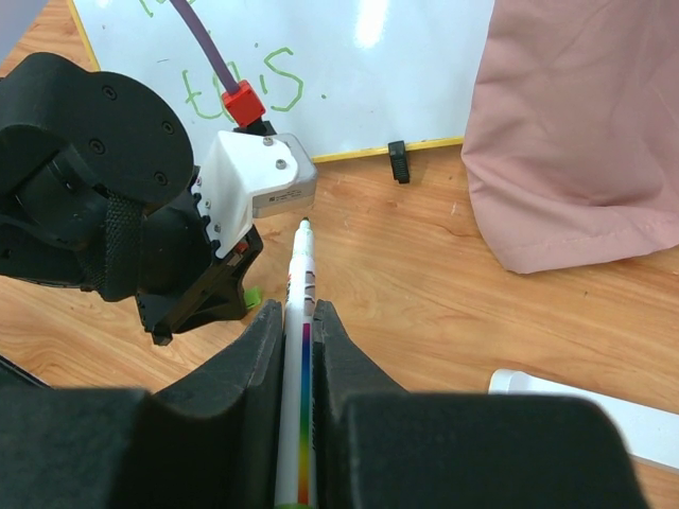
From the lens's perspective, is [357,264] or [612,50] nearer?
[612,50]

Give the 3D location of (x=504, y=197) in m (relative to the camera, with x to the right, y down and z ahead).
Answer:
(0.113, -0.039, 0.316)

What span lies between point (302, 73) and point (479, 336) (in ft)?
0.787

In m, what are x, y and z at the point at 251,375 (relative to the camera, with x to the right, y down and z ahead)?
(-0.016, 0.023, 0.084)

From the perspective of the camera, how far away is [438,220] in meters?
0.370

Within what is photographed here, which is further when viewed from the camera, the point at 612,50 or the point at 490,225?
the point at 490,225

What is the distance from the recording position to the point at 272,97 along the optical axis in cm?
37.4

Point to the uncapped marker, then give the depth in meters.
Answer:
(301,265), 0.165 meters

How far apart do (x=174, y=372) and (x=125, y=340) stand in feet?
0.214

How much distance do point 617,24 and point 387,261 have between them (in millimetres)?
211

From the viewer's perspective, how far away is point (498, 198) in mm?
320

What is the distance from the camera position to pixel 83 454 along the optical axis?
31 mm

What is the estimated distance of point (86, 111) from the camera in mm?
160

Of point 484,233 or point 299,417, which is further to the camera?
point 484,233

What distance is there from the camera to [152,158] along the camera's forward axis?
17.9 centimetres

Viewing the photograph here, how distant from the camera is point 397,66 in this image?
13.41 inches

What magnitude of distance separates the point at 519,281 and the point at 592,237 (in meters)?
0.058

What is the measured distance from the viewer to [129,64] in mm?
385
